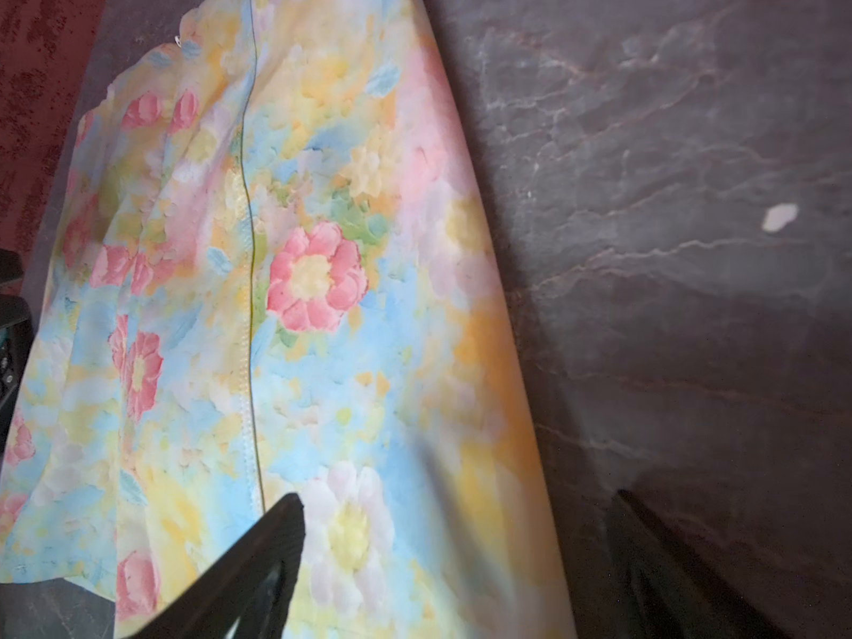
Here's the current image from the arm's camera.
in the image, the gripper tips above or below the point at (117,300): Below.
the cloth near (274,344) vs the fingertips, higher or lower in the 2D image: Higher.
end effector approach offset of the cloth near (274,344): 6 cm.
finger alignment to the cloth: Left: 7 cm and up: 1 cm.
